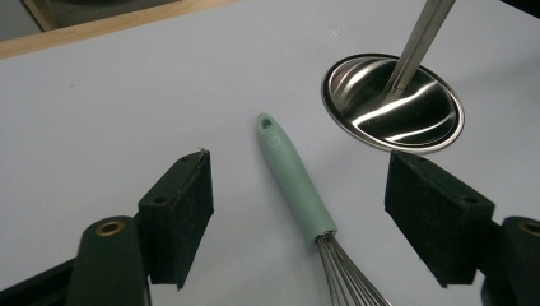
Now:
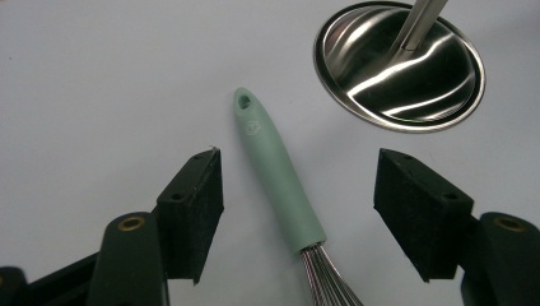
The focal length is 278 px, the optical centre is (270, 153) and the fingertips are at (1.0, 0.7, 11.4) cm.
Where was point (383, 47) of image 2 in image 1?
[380, 87]
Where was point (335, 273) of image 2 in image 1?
[353, 264]
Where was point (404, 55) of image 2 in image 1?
[396, 93]
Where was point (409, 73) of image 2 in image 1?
[402, 108]
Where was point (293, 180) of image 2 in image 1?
[308, 182]
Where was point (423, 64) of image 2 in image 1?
[413, 101]
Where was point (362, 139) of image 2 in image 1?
[366, 157]
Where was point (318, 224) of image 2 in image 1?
[329, 216]
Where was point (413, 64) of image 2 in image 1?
[405, 101]
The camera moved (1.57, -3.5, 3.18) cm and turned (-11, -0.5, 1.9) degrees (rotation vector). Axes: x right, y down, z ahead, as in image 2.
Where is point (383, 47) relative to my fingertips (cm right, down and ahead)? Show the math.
Match in image 1: (380, 87)
Lens distortion: small
With the camera's turn undone = (380, 87) rotated by (11, 0.5, -1.9) degrees = (387, 23)
Shift in y = 23 − 47 = -24 px
Pixels from centre = 23 − 153 = -130 px
Depth = (focal length × move down − pixels from centre × move ahead) / shift = (278 × (-3.5) − (-130) × 3.18) / (-24) = (-973 − (-413.4)) / (-24) = -559.6 / (-24) = 23.3 cm
Right of the camera = (x − centre x) × depth / focal length = (383 − 270) × 23.3 / 278 = 9.5 cm
Down from the camera = (y − centre y) × depth / focal length = (47 − 153) × 23.3 / 278 = -8.9 cm
From the fingertips = (right, down, depth) − fingertips = (9.5, -8.9, 23.3) − (1.0, 0.7, 11.4) = (8.5, -9.6, 11.9) cm
Would closing now pinch that exact spot? no
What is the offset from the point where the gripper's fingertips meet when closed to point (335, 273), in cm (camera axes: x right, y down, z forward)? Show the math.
Match in image 1: (353, 264)
Lens distortion: small
With the camera's turn undone = (353, 264) rotated by (11, 0.5, -1.9) degrees = (354, 203)
Shift in y = 203 − 273 = -70 px
Pixels from centre = 203 − 153 = 50 px
Depth = (focal length × move down − pixels from centre × move ahead) / shift = (278 × (-3.5) − 50 × 3.18) / (-70) = (-973 − 159) / (-70) = -1132 / (-70) = 16.2 cm
Right of the camera = (x − centre x) × depth / focal length = (335 − 270) × 16.2 / 278 = 3.8 cm
Down from the camera = (y − centre y) × depth / focal length = (273 − 153) × 16.2 / 278 = 7.0 cm
From the fingertips = (right, down, depth) − fingertips = (3.8, 7.0, 16.2) − (1.0, 0.7, 11.4) = (2.8, 6.3, 4.8) cm
Would closing now pinch that exact spot? no
